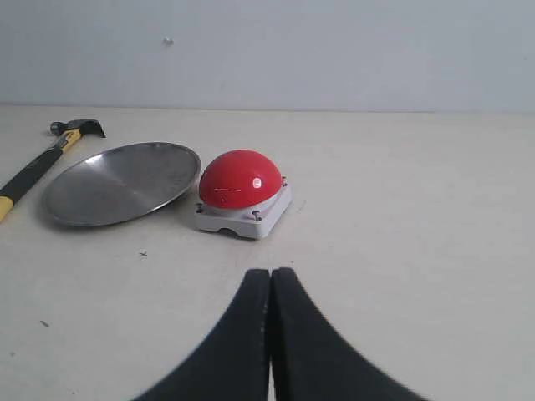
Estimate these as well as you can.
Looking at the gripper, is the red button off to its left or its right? left
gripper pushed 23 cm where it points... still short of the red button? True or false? true
